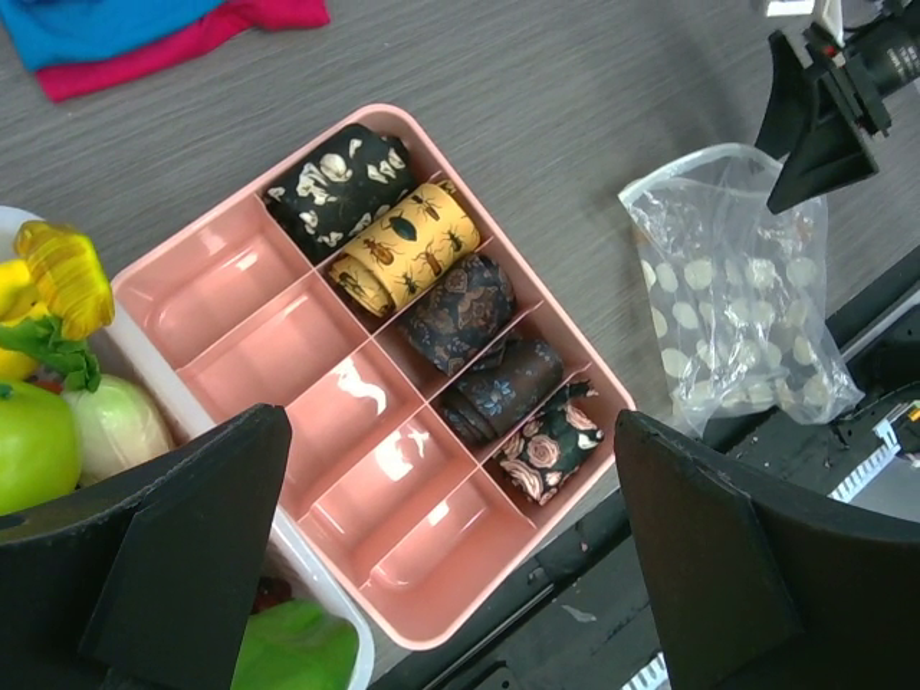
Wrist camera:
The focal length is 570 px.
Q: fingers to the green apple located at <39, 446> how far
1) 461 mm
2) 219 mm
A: 2) 219 mm
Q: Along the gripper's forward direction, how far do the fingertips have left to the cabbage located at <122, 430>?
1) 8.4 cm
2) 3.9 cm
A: 1) 8.4 cm
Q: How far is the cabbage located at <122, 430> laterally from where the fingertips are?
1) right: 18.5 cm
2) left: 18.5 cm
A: 2) left: 18.5 cm
